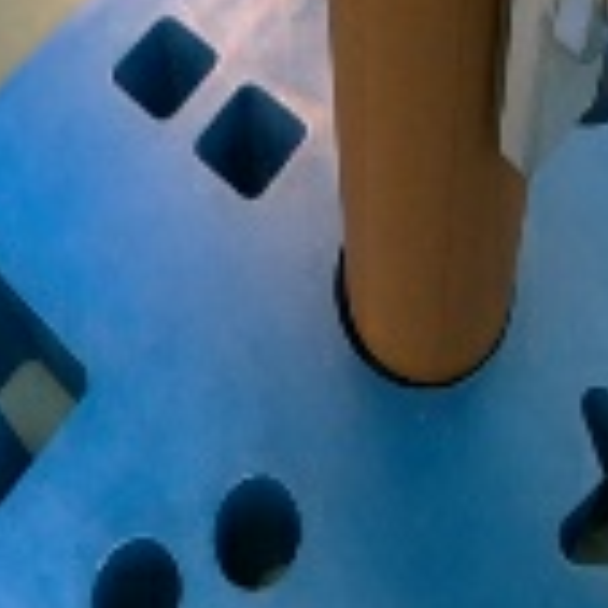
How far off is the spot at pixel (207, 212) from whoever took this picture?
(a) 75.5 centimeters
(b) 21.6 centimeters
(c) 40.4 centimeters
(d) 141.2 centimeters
b
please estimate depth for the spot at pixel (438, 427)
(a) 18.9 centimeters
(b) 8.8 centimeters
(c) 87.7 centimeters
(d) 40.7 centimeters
a
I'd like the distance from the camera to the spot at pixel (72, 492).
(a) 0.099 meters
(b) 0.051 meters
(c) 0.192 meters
c
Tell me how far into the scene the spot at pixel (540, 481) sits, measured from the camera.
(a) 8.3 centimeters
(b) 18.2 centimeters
b
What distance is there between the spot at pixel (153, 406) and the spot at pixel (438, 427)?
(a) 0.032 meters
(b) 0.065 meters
b
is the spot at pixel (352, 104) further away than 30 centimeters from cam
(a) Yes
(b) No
b
